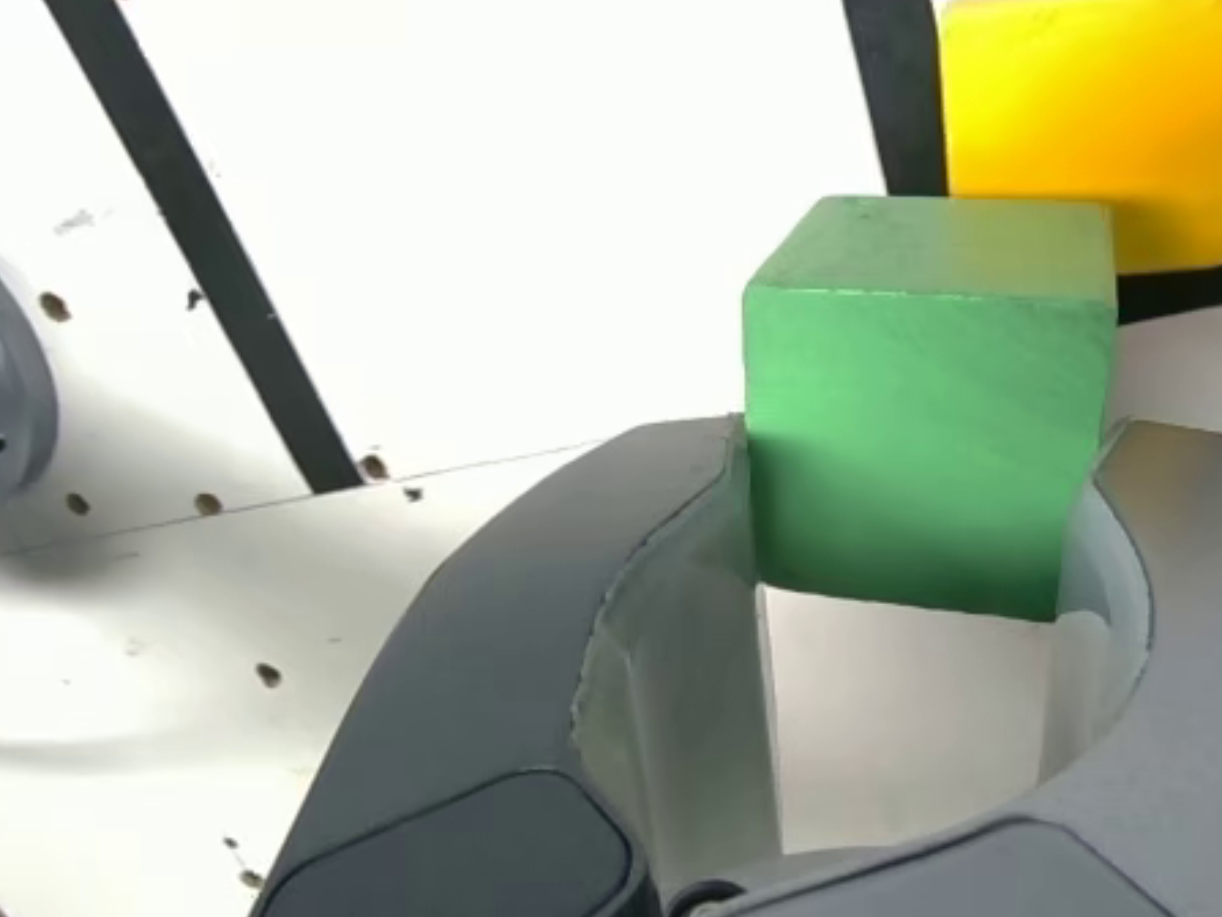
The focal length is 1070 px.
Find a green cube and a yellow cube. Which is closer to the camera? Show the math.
Green cube: pixel (923, 402), depth ≈ 10.7 cm
Yellow cube: pixel (1097, 105), depth ≈ 14.7 cm
Comparison: 10.7 < 14.7
Closer to the camera: green cube
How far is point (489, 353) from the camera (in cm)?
28.4
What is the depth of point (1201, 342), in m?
0.242
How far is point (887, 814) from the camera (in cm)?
33.6
